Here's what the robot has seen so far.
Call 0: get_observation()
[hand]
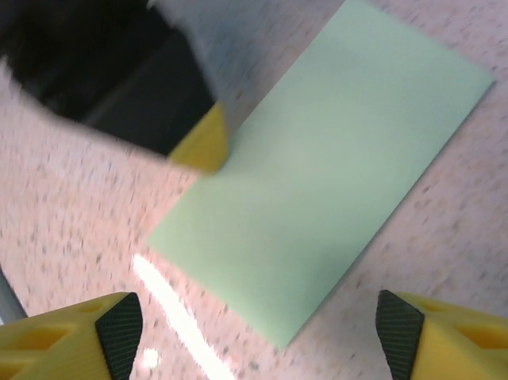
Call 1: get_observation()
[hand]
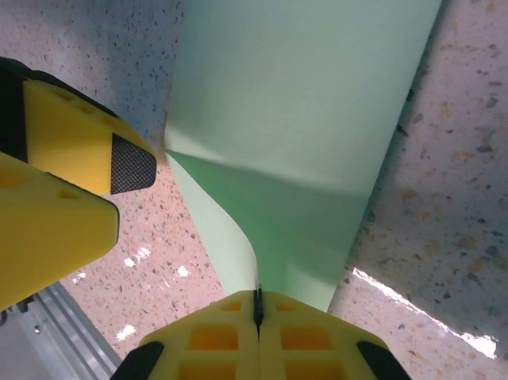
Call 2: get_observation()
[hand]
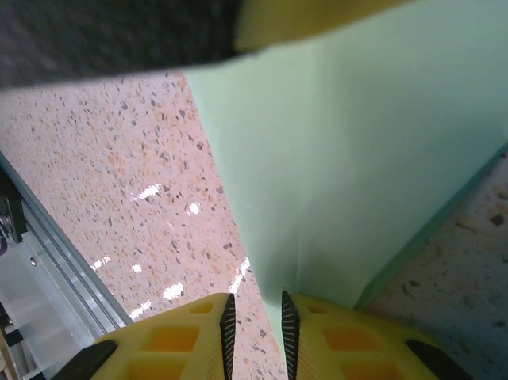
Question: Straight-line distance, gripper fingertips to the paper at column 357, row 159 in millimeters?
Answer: about 54 mm

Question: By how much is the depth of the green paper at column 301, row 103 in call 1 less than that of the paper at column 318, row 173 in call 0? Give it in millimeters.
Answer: 80 mm

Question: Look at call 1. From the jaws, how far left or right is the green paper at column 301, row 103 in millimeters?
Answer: 15 mm right

